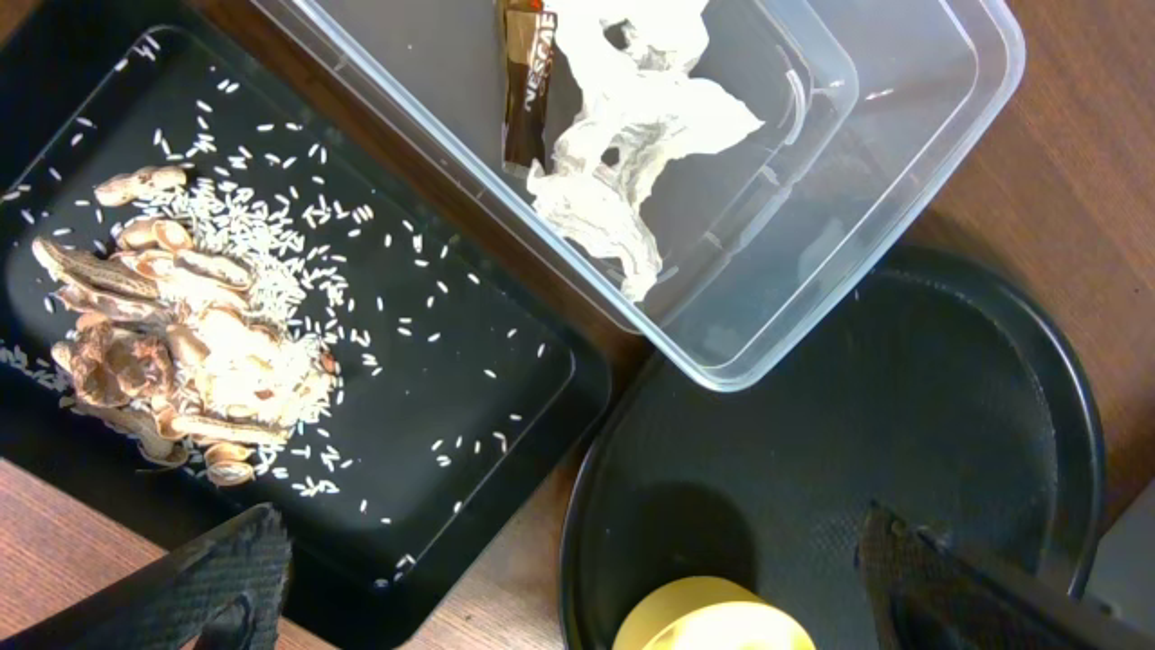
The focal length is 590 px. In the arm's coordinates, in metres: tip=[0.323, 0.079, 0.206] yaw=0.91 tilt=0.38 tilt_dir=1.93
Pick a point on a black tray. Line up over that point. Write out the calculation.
Black tray: at (924, 414)
Spot straight below the gripper: (493, 337)
Offset right in the picture: about 0.269 m
Offset up in the picture: about -0.057 m
Picture right, in the arm's axes = (cos(yaw), sin(yaw)) = (cos(0.91), sin(0.91)) = (0.614, 0.790)
Picture up, in the arm's axes = (-sin(yaw), cos(yaw)) = (-0.790, 0.614)
Move = offset right * picture right + offset up * picture up = 0.269 * (0.614, 0.790) + (-0.057) * (-0.790, 0.614) = (0.210, 0.178) m
Goal = tip + move = (0.323, 0.079) + (0.210, 0.178) = (0.533, 0.257) m
Length of the move = sqrt(0.210^2 + 0.178^2) = 0.275 m
Lined up already (within 0.02 m)? 0.275 >= 0.02, so no
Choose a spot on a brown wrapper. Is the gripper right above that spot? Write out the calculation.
Brown wrapper: at (527, 44)
Spot straight below the gripper: (493, 337)
Offset right in the picture: about 0.013 m
Offset up in the picture: about 0.132 m
Picture right, in the arm's axes = (cos(yaw), sin(yaw)) = (cos(0.91), sin(0.91)) = (0.614, 0.790)
Picture up, in the arm's axes = (-sin(yaw), cos(yaw)) = (-0.790, 0.614)
Move = offset right * picture right + offset up * picture up = 0.013 * (0.614, 0.790) + 0.132 * (-0.790, 0.614) = (-0.096, 0.091) m
Goal = tip + move = (0.323, 0.079) + (-0.096, 0.091) = (0.227, 0.170) m
Length of the move = sqrt((-0.096)^2 + 0.091^2) = 0.132 m
Lined up (within 0.02 m)? 0.132 >= 0.02, so no
